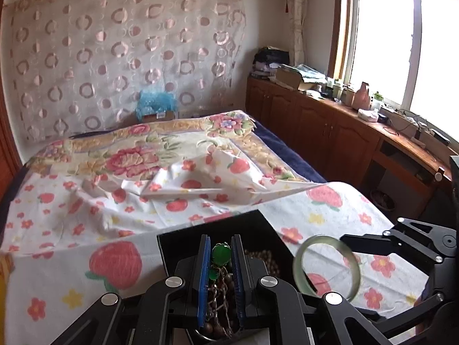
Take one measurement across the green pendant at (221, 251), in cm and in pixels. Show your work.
True span ≈ 1.4 cm
Edge pixels: (221, 243), (221, 266)
Apparent span = 266 − 243 = 23 px
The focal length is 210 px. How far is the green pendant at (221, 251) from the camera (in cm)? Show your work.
Depth = focal length × true span / apparent span = 210 × 1.4 / 23 = 12.8 cm
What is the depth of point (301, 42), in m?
1.586
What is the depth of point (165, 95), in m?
1.780
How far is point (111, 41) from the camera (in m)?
1.268
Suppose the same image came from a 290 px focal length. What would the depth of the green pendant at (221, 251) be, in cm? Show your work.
Depth = focal length × true span / apparent span = 290 × 1.4 / 23 = 17.7 cm
